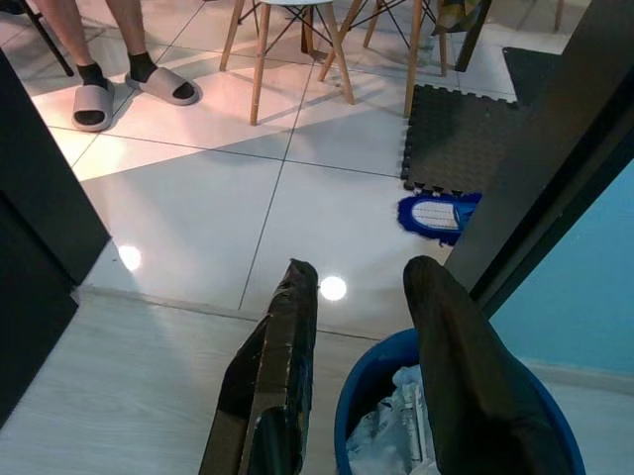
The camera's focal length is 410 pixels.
**Question:** What's the camera's distance to point (466, 22)? I need it in cm. Roughly is fine.
**Answer:** Approx. 118 centimetres

**Question:** Quick one: depth of point (235, 367)? I need it in cm. Roughly is fine.
**Answer:** Approx. 7 centimetres

**Question:** Who's farther from the camera here, point (200, 308) or point (130, 124)?
**Answer:** Point (130, 124)

**Question:** Please verify whether the lens is less than 78 centimetres from point (200, 135). Answer yes or no.
**Answer:** No

**Question:** If you measured straight from point (109, 92) to point (200, 308) with a ruler, what would you get? I need it in cm. Roughly is fine.
**Answer:** Approx. 85 centimetres

**Question:** What depth would a depth sensor at the camera report for point (109, 92)? I need it in cm. Roughly is fine.
**Answer:** Approx. 130 centimetres

**Question:** dist point (130, 124) to point (235, 367)? I need it in cm. Roughly is fine.
**Answer:** Approx. 137 centimetres

